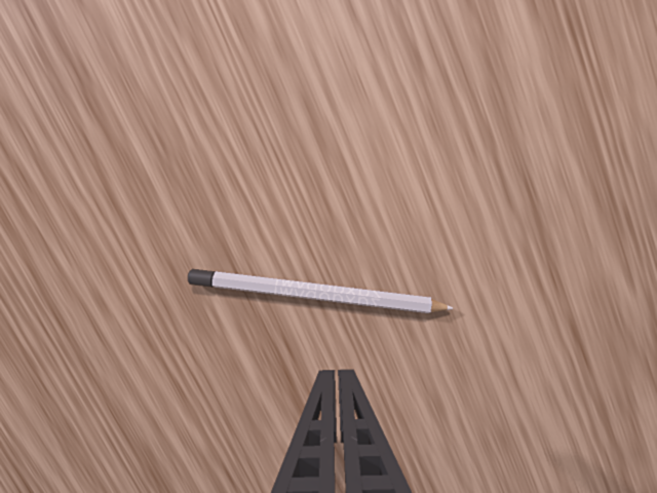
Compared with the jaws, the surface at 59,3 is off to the left.
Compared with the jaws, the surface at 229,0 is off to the left.
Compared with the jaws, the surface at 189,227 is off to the left.
